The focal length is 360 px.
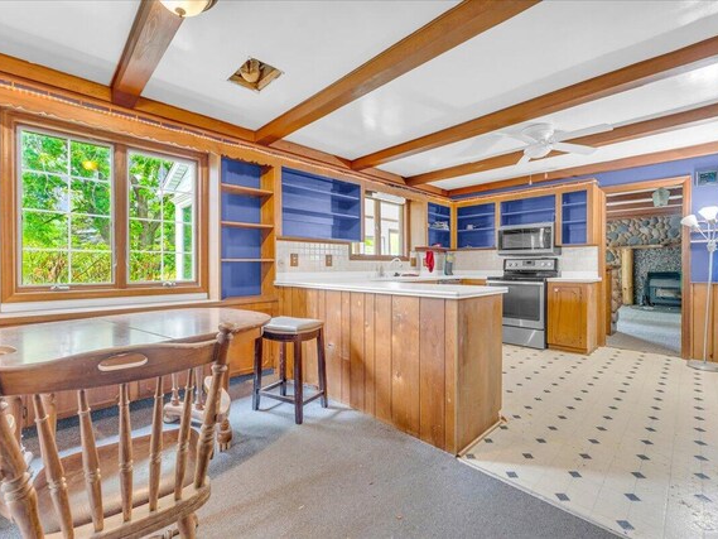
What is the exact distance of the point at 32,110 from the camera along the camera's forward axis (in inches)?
93.7

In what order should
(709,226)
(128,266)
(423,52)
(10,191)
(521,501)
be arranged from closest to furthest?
(521,501), (423,52), (10,191), (128,266), (709,226)

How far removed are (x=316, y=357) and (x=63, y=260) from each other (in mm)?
2045

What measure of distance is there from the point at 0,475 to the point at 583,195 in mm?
5611

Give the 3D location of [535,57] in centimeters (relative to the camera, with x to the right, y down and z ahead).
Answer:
(112, -134, 222)

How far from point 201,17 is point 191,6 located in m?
0.25

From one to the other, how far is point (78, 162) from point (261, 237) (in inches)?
61.8

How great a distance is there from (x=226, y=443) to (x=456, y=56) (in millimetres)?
2753

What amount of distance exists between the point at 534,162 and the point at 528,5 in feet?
10.4

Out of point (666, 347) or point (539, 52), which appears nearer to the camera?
point (539, 52)

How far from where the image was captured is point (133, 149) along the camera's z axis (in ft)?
10.0

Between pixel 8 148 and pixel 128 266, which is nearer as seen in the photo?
pixel 8 148

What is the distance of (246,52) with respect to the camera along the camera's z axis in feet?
7.41

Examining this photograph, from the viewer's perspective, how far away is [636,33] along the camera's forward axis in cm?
198

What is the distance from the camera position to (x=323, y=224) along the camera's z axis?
4385mm

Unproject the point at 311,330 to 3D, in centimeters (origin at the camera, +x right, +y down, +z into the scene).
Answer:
(-33, 43, 252)

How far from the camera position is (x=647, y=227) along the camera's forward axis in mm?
8902

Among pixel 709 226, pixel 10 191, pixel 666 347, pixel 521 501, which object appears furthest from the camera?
pixel 666 347

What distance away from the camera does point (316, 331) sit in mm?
2569

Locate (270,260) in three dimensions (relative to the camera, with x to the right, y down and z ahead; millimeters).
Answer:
(-886, -88, 3650)

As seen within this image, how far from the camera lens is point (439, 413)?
2.09 m

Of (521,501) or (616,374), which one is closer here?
(521,501)

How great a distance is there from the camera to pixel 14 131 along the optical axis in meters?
2.52
